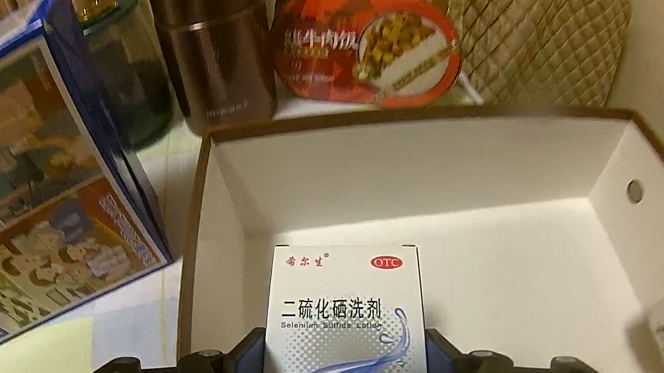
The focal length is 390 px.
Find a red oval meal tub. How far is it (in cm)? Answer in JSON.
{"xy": [367, 47], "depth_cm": 37.0}
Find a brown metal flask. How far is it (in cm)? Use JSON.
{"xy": [215, 45], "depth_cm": 31.1}
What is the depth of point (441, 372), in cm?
11.7
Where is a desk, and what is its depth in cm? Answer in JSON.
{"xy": [171, 158], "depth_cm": 37.6}
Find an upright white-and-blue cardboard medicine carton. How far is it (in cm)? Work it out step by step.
Location: (343, 338)
Edge pixels: (265, 344), (425, 345)
Size in pixels = √((425 - 265)² + (345 - 344)²) = 160 px
Actual size ≈ 5.7 cm
Depth = focal length · actual size / size in pixels = 390 · 5.7 / 160 = 13.9 cm
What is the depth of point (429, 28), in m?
0.346
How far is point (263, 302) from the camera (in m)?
0.280
